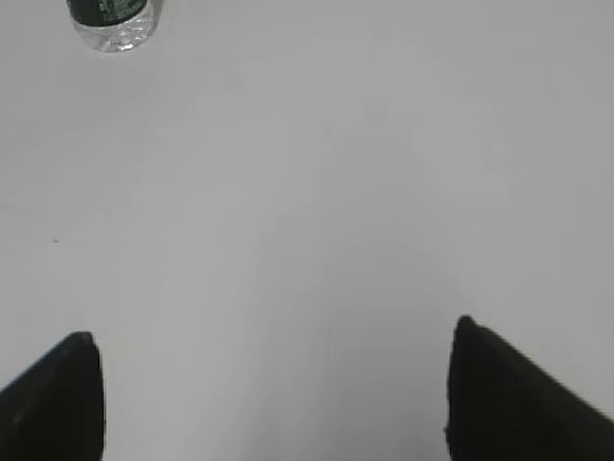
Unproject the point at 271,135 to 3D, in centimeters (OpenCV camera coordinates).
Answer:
(-2.4, -6.4, 44.6)

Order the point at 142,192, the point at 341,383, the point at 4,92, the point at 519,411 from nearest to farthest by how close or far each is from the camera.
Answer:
the point at 519,411 → the point at 341,383 → the point at 142,192 → the point at 4,92

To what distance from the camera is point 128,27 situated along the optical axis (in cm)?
48.0

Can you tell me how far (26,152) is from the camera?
43.4 cm

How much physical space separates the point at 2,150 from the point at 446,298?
30.1 cm

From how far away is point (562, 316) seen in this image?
0.371 metres

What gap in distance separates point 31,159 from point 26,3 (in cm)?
17.0

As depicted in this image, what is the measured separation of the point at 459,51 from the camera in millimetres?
496

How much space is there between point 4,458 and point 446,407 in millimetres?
288

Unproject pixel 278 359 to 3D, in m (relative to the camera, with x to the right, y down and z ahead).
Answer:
(-0.016, 0.069, 0.353)

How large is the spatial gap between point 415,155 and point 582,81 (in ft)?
0.468

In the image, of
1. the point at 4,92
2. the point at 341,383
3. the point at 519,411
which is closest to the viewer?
the point at 519,411

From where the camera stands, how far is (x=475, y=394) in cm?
10.7

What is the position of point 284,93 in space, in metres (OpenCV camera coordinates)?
(-0.016, -0.097, 0.469)

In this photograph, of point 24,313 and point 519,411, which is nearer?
point 519,411

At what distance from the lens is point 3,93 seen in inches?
18.31

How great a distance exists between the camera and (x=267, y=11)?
52.3cm

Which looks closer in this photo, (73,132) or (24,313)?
(24,313)

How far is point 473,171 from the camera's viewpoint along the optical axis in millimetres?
430

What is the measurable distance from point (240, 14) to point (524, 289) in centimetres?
30.3

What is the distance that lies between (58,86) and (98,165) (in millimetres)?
85

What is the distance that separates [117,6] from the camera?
0.461 metres

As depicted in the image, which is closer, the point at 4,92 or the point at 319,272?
the point at 319,272
